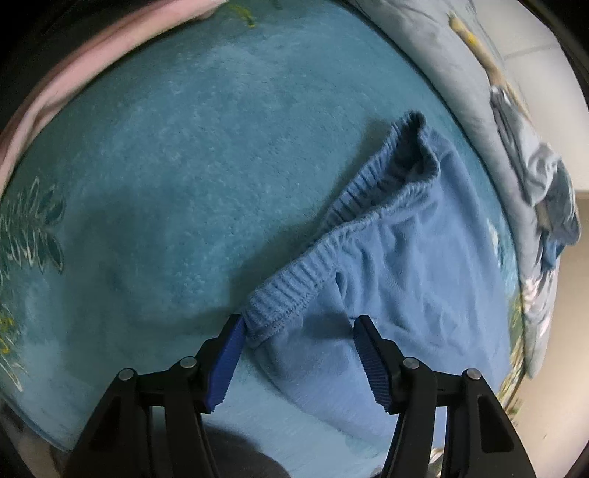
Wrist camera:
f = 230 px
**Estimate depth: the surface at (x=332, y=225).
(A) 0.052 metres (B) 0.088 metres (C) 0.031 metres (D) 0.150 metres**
D

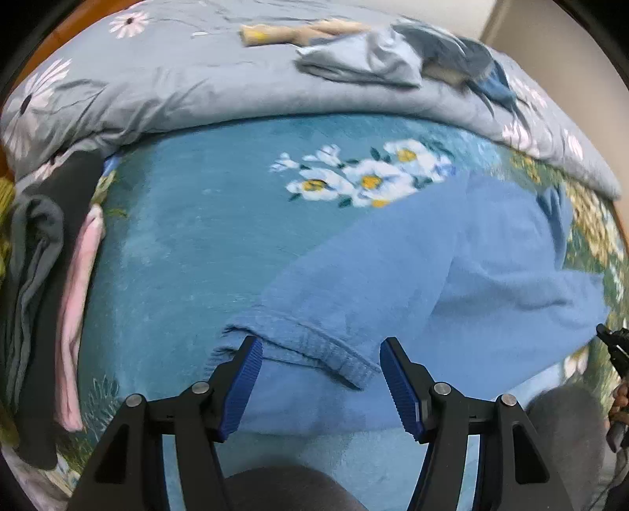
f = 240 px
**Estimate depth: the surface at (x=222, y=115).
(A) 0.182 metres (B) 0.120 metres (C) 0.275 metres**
C

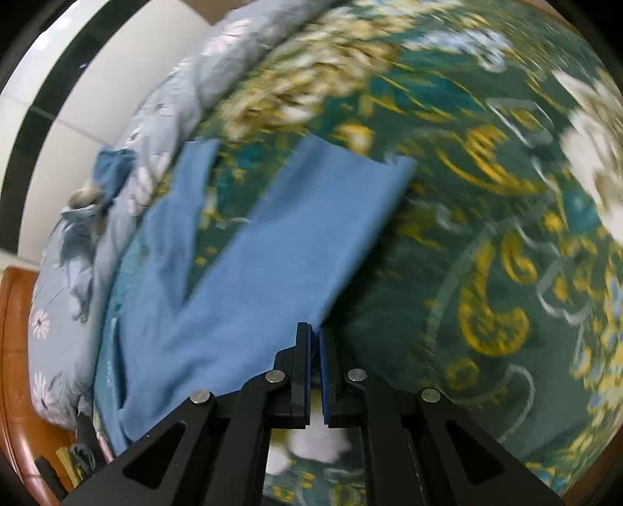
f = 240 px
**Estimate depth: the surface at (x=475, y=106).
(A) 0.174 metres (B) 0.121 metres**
B

